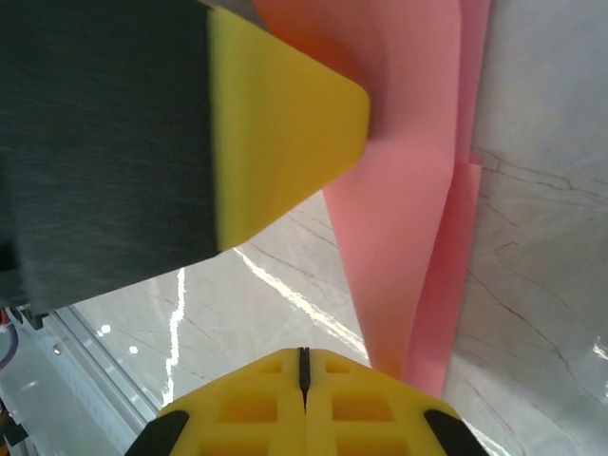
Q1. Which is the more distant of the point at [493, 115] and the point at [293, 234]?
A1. The point at [293, 234]

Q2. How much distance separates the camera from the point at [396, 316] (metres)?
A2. 0.102 m

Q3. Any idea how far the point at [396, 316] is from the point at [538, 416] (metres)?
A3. 0.039 m

